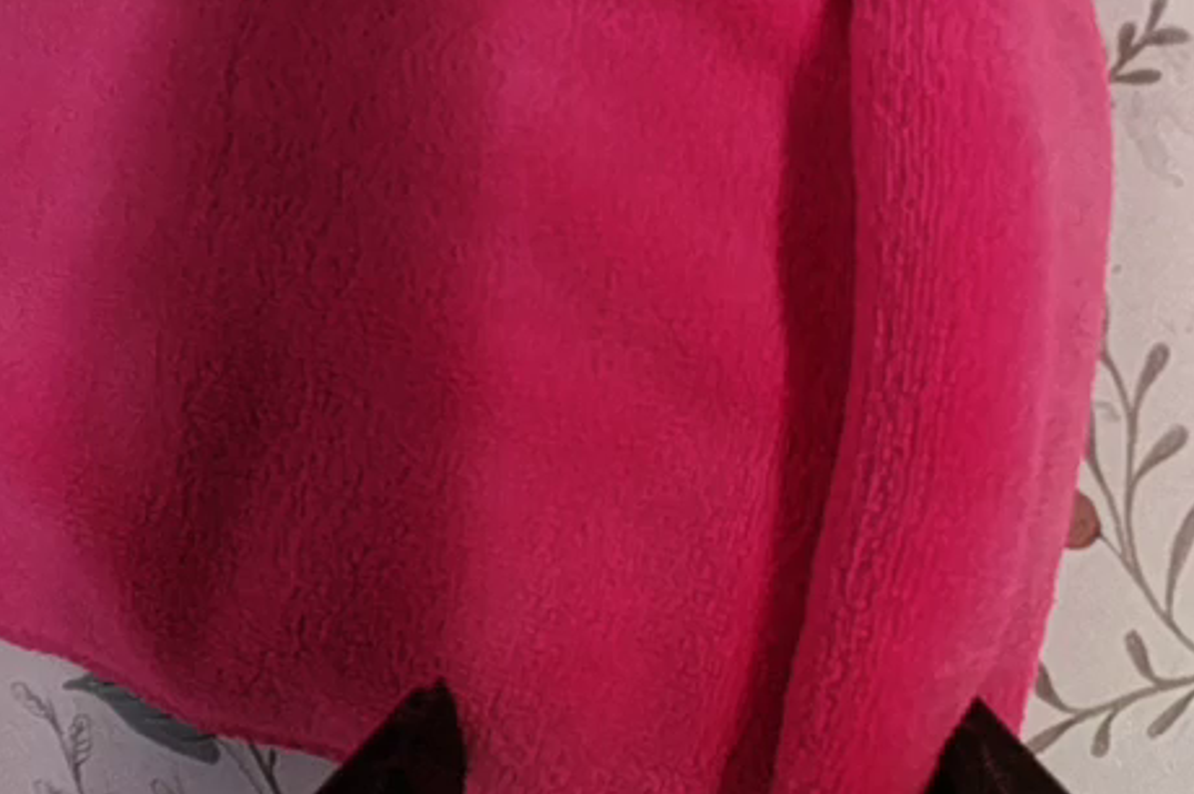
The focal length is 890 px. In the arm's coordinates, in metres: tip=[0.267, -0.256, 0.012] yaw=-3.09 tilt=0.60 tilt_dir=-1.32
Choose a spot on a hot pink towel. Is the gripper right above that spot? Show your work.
Hot pink towel: pixel (484, 219)
Going straight down, the gripper lands at: (695, 725)
Offset right in the image ≈ -0.026 m
Offset up in the image ≈ 0.061 m
Image right, in the arm's axes = (cos(yaw), sin(yaw)) = (cos(-3.09), sin(-3.09)) = (-0.999, -0.052)
Image up, in the arm's axes = (-sin(yaw), cos(yaw)) = (0.052, -0.999)
Move = offset right × image right + offset up × image up = -0.026 × (-0.999, -0.052) + 0.061 × (0.052, -0.999) = (0.029, -0.060) m
Target = tip + move = (0.267, -0.256) + (0.029, -0.060) = (0.296, -0.316) m
Distance to move = √(0.029² + (-0.060)²) = 0.067 m
Lined up (within 0.02 m)? 0.067 ≥ 0.02, so no
